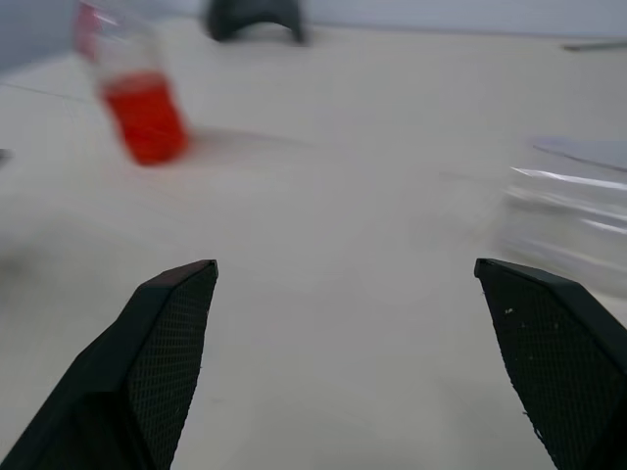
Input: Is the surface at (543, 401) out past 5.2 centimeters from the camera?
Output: Yes.
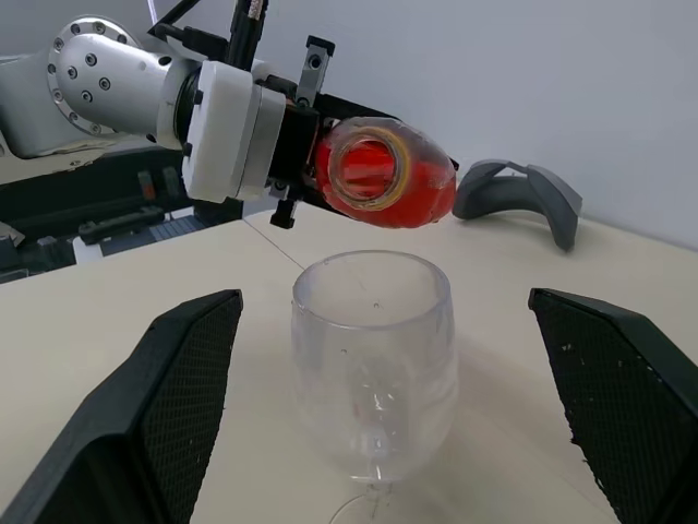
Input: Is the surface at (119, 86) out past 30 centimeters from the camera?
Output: No.
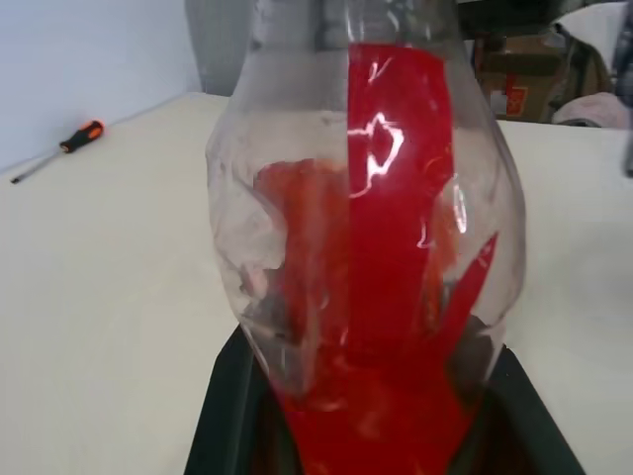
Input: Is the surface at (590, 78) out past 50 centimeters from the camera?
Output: Yes.
